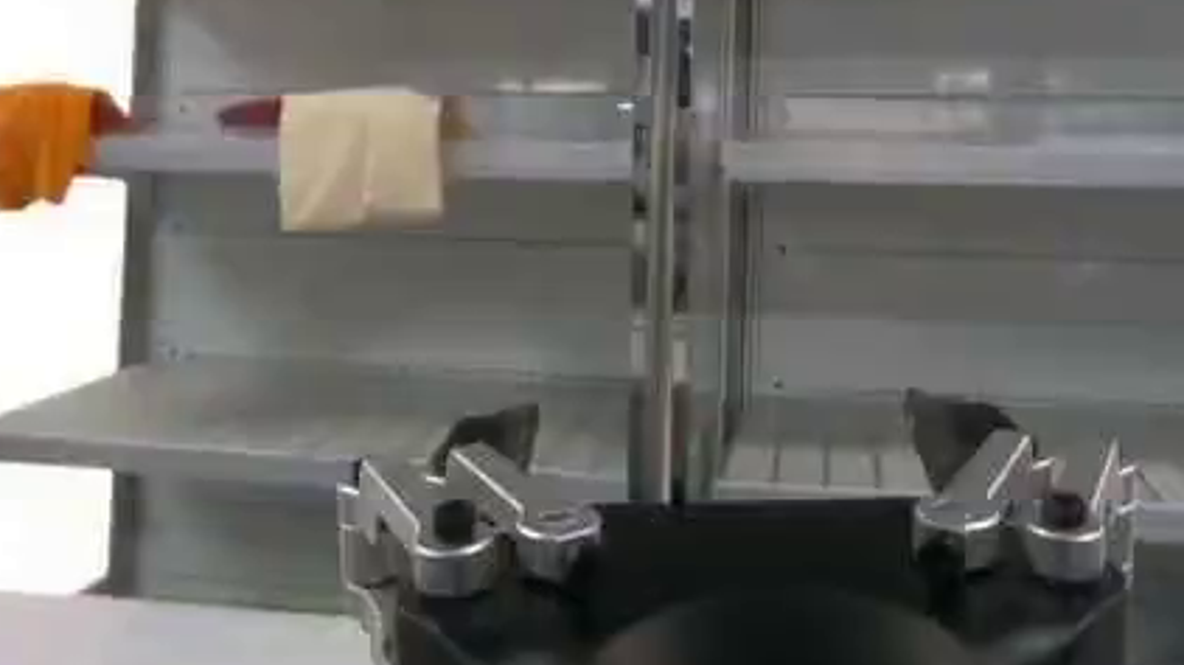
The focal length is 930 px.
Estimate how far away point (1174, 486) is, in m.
0.994
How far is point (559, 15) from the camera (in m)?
1.416
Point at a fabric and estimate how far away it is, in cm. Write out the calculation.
Location: (26, 130)
Endpoints: (36, 85), (36, 200)
Apparent size = 200 - 85 = 115 px
Actual size ≈ 13.8 cm
Distance from the camera = focal length · actual size / apparent size = 930 · 13.8 / 115 = 111.6 cm
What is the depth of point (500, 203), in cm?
140.8
